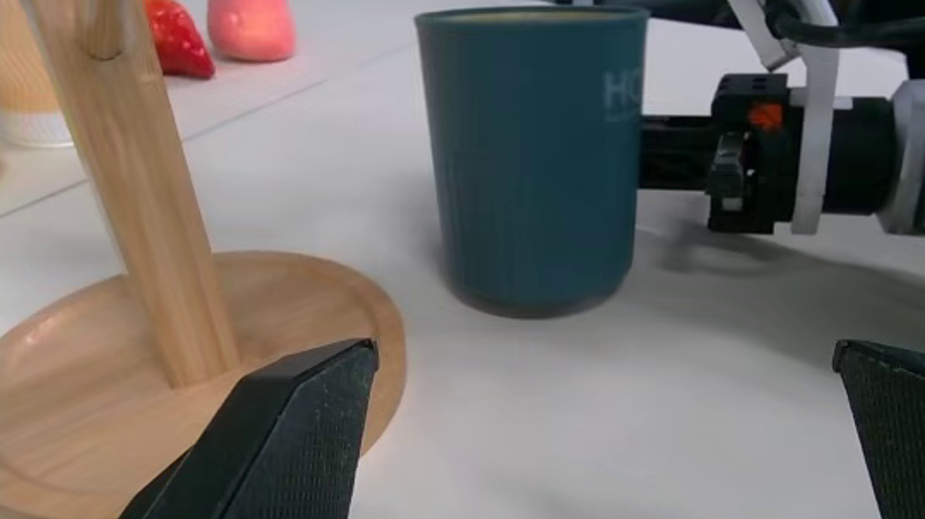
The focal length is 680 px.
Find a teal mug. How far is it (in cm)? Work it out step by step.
Pixel: (533, 160)
Edges: (432, 161), (638, 161)
Apparent size = 638 - 432 = 206 px
Real size: about 7.3 cm
Distance from the camera = focal length * real size / apparent size = 680 * 7.3 / 206 = 24.1 cm
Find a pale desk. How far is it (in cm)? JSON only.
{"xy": [684, 485], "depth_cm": 19.3}
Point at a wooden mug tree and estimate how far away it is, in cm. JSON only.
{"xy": [160, 357], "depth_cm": 21.3}
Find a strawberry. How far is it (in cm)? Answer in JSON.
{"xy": [175, 35], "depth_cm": 44.8}
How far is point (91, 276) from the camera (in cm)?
26.5
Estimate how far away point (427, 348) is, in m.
0.239
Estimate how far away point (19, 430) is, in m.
0.185
